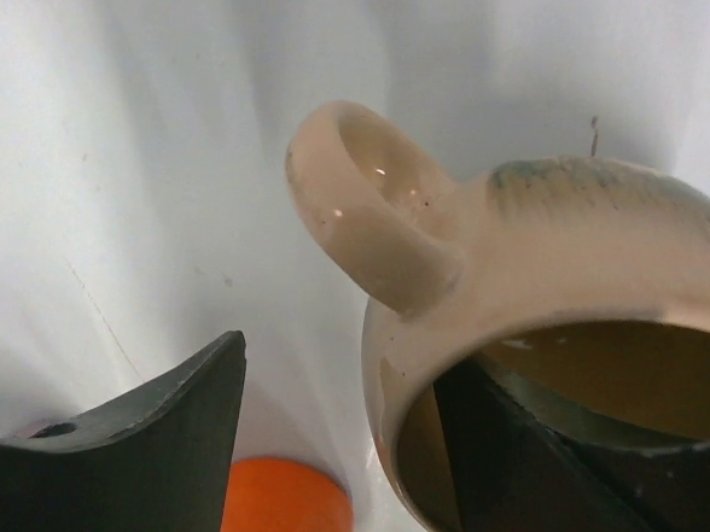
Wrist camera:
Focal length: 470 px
Compared with the jaws, the mug @ (565, 274) is off to the right.
